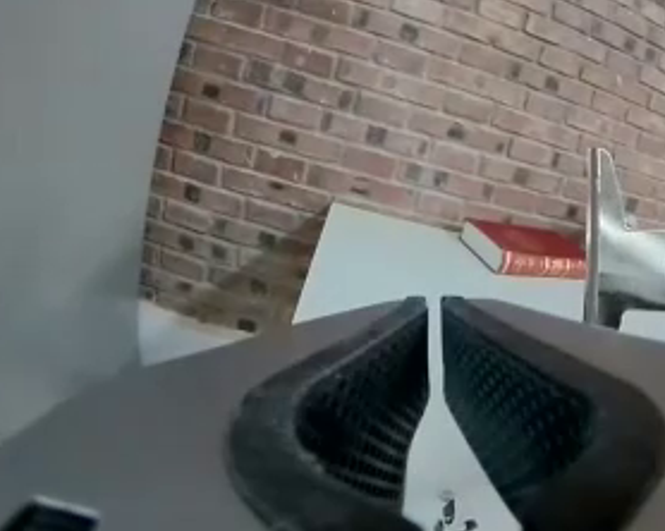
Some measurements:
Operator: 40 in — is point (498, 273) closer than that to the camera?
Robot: Yes
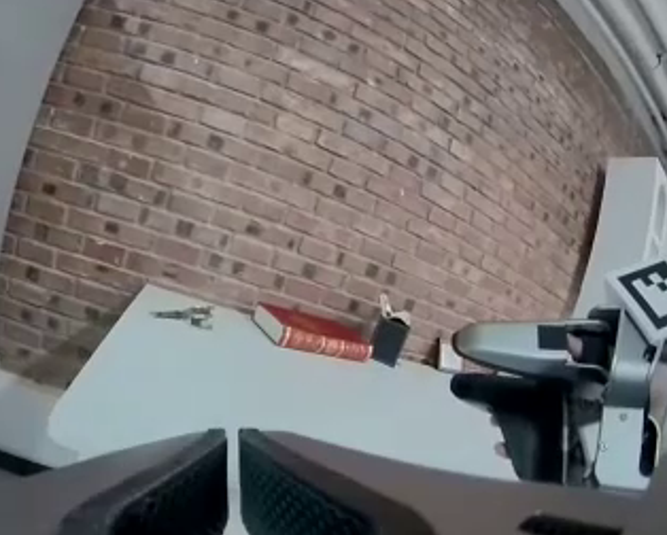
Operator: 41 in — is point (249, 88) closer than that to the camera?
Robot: Yes
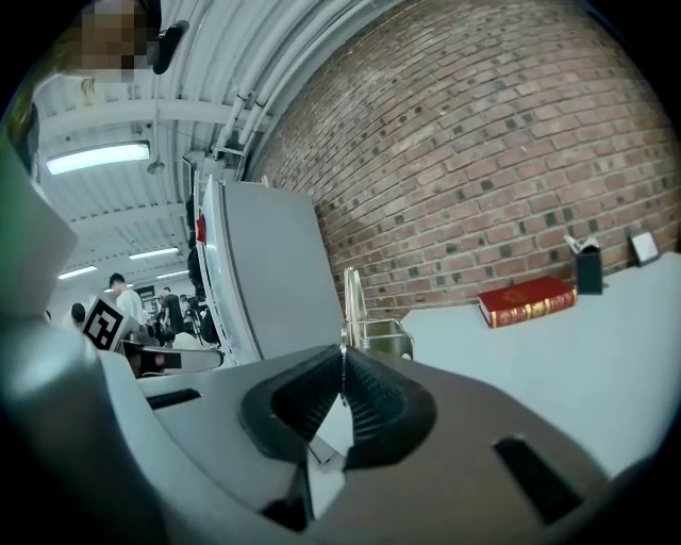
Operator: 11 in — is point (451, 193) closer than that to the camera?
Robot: No
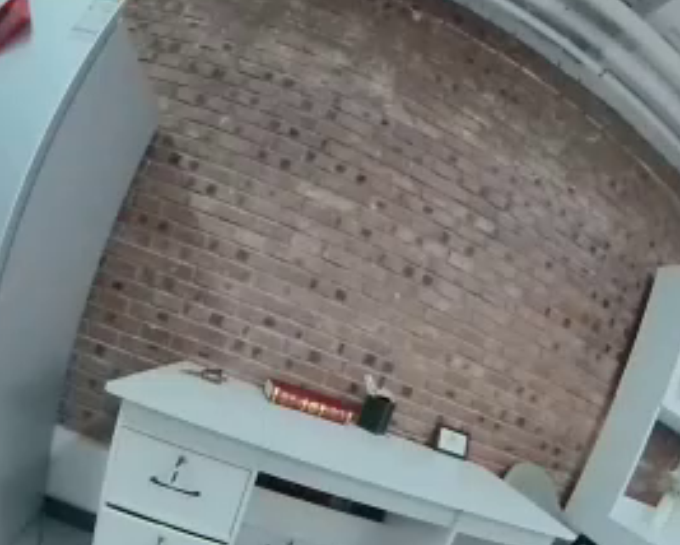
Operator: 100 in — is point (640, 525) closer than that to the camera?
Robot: Yes
